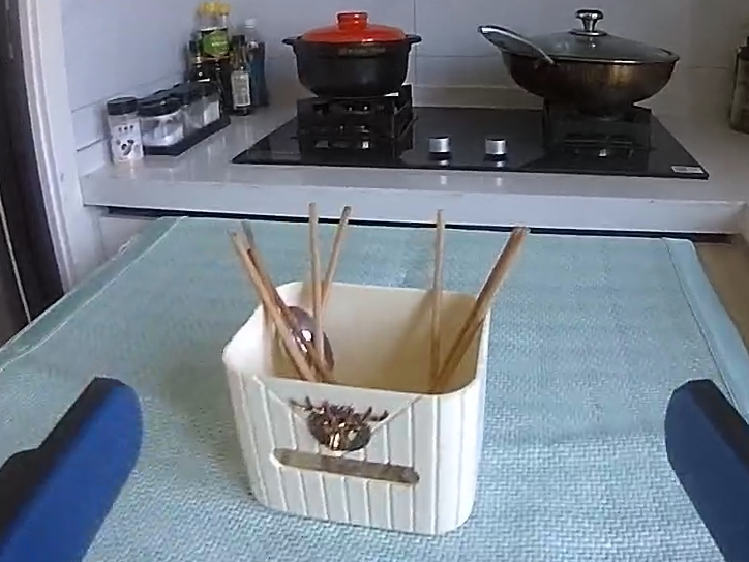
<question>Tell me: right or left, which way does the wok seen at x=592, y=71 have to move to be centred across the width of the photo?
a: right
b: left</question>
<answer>b</answer>
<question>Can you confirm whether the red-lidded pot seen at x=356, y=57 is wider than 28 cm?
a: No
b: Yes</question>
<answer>a</answer>
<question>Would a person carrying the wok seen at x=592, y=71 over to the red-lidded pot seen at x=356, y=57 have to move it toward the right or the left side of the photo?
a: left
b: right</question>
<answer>a</answer>
